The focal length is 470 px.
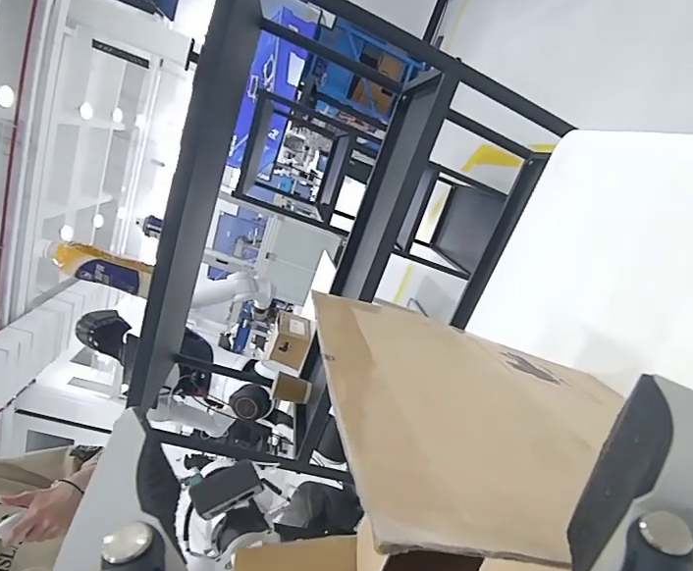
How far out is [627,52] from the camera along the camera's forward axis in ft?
5.155

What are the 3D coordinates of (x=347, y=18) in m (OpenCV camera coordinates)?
(0.002, -0.378, 0.736)

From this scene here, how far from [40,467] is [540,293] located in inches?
40.04

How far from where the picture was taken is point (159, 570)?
7.5cm

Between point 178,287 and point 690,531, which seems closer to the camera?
point 690,531

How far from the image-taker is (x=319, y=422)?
0.908 m

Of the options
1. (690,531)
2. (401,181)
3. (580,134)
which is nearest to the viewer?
(690,531)

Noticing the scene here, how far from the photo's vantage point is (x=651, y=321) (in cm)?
38.4

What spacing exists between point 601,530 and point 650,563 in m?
0.014

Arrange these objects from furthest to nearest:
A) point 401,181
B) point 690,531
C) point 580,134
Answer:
1. point 401,181
2. point 580,134
3. point 690,531

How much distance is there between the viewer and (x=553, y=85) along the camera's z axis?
2.004m

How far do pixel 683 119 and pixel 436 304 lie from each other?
3.789ft

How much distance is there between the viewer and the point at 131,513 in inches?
3.41

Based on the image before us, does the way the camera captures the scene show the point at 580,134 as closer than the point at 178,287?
Yes

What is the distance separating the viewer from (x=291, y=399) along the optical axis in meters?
1.091

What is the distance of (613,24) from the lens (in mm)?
1718

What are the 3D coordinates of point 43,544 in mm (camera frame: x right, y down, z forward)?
(-564, 479, 874)

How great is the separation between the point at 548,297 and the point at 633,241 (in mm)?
132

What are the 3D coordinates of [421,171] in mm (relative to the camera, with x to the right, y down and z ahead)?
(120, -179, 801)

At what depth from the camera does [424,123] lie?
0.794m

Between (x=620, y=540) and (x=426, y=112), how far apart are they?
2.655 feet

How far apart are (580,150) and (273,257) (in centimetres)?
292.7
